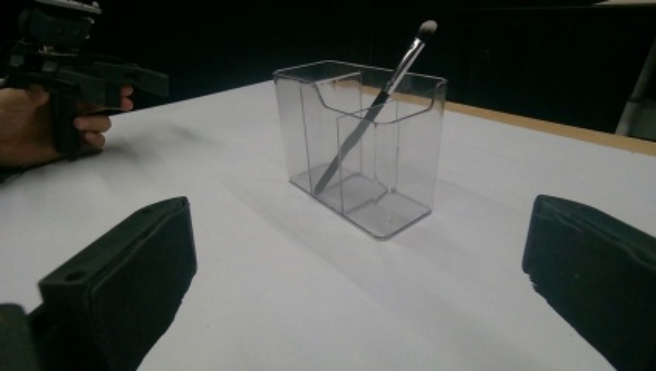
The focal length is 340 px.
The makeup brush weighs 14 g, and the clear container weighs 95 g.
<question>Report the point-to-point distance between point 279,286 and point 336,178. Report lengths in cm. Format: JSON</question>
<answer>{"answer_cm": 8.8}</answer>
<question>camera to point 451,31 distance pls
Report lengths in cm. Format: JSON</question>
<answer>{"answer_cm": 146.3}</answer>
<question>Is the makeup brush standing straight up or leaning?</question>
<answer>It is leaning at a slant.</answer>
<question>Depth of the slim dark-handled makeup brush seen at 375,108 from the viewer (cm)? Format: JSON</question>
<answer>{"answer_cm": 24.5}</answer>
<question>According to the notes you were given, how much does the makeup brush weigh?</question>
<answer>14 g</answer>
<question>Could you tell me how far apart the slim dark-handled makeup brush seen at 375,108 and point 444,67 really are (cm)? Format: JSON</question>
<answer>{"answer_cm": 148.7}</answer>
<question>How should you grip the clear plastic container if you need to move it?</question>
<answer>Hold it gently by its outer walls and keep it level so nothing tips out or cracks.</answer>
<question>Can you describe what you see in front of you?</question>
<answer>A clear divided plastic container holding a single makeup brush stands on a white tabletop, with dark gripper fingers at the lower edges and a hand holding a black device at the left.</answer>
